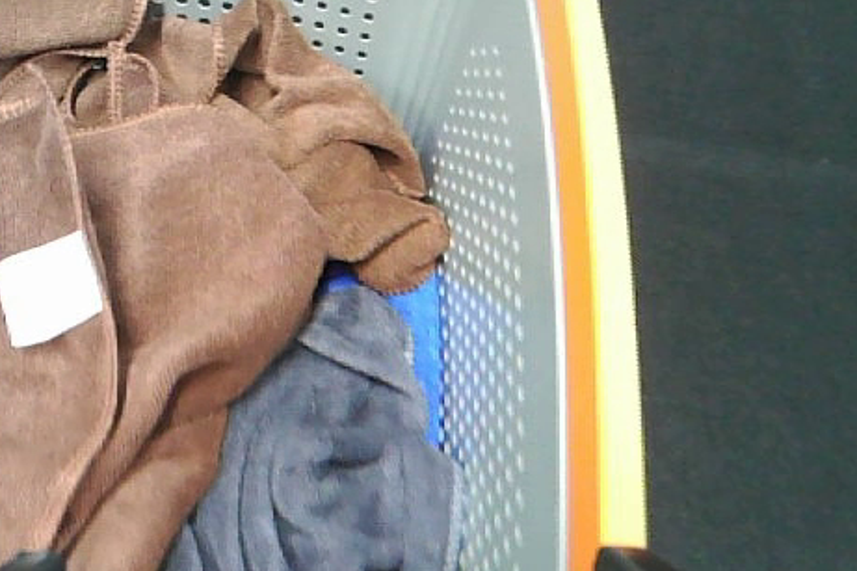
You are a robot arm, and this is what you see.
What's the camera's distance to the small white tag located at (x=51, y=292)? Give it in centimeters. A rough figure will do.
28

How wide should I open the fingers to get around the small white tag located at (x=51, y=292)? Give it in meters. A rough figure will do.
0.03

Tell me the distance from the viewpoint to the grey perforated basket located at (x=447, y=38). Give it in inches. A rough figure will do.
15

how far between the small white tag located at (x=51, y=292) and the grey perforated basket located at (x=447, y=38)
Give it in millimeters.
196

